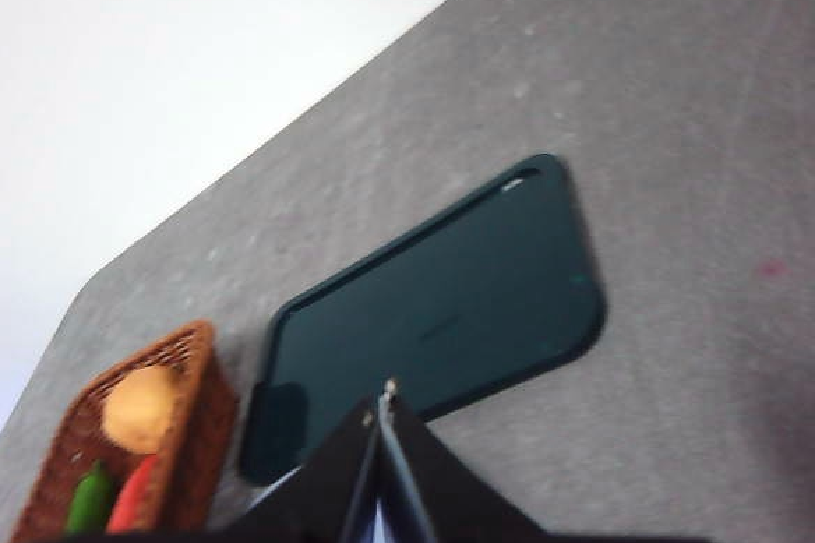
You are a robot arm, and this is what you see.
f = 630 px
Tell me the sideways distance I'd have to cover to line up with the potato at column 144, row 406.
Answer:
left by 17.0 cm
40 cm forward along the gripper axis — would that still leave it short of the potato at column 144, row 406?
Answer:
no
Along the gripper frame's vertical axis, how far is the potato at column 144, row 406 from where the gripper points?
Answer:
down by 17.1 cm
